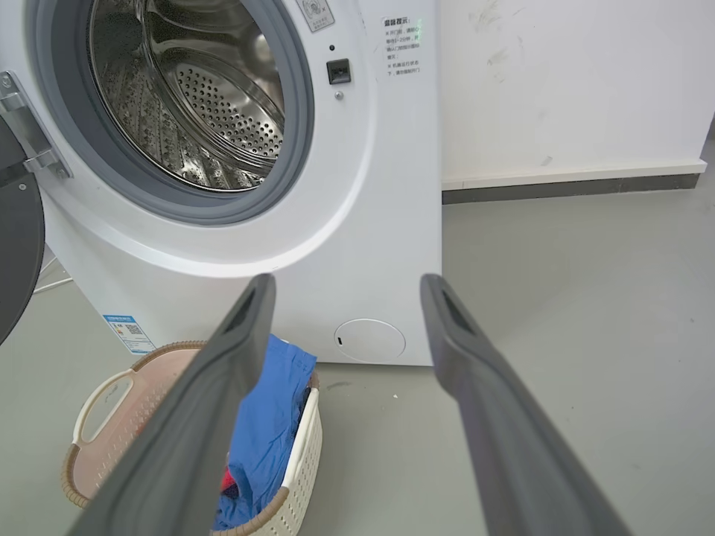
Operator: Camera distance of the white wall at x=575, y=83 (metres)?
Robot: 0.850
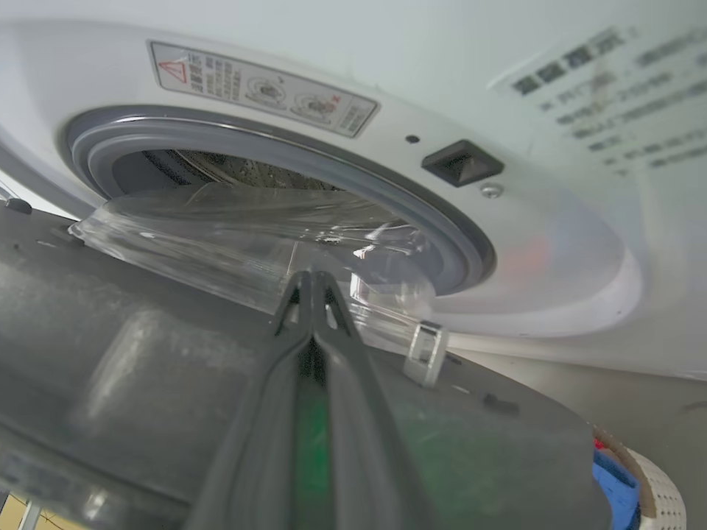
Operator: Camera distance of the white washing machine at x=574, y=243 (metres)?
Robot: 0.190
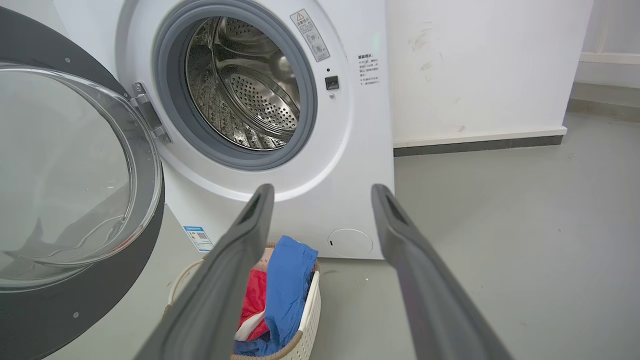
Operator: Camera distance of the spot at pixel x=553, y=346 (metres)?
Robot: 0.438
